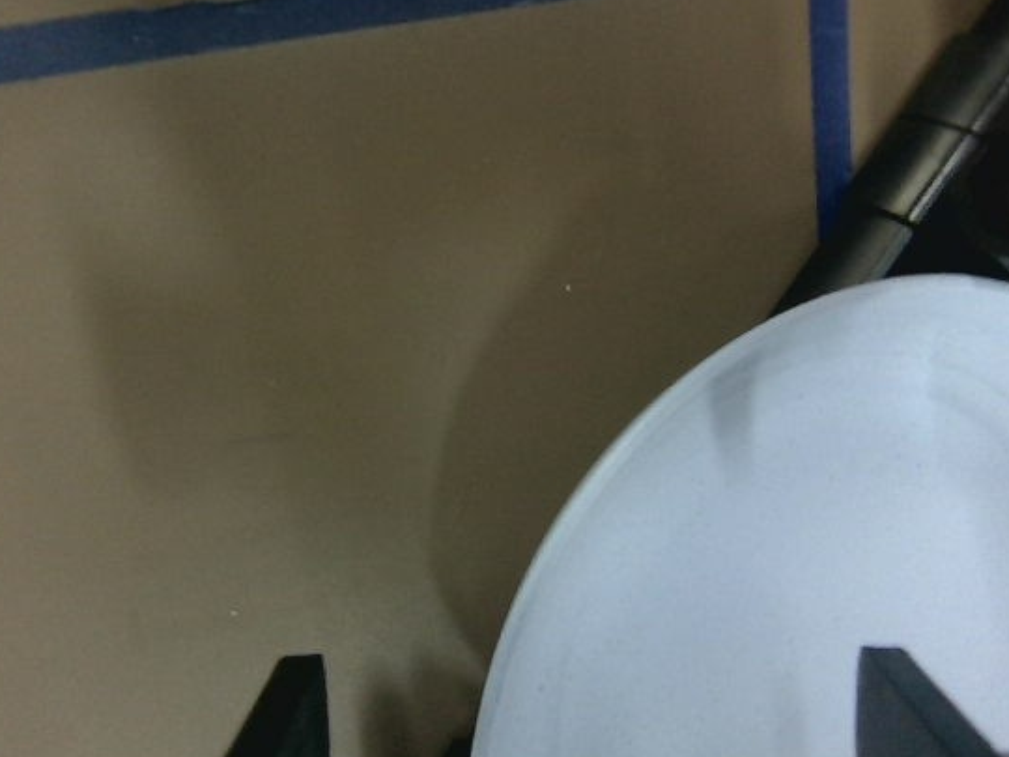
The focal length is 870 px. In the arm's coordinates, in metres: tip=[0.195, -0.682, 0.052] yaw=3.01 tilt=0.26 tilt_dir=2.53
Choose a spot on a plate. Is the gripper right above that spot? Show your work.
Plate: pixel (828, 544)
Going straight down, the gripper lands at: (553, 614)
Offset right in the picture: about 0.073 m
Offset up in the picture: about 0.001 m
Picture right, in the arm's axes = (cos(yaw), sin(yaw)) = (cos(3.01), sin(3.01)) = (-0.991, 0.131)
Picture up, in the arm's axes = (-sin(yaw), cos(yaw)) = (-0.131, -0.991)
Move = offset right * picture right + offset up * picture up = 0.073 * (-0.991, 0.131) + 0.001 * (-0.131, -0.991) = (-0.072, 0.009) m
Target = tip + move = (0.195, -0.682) + (-0.072, 0.009) = (0.123, -0.673) m
Length of the move = sqrt((-0.072)^2 + 0.009^2) = 0.073 m
Lined up (within 0.02 m)? 0.073 >= 0.02, so no
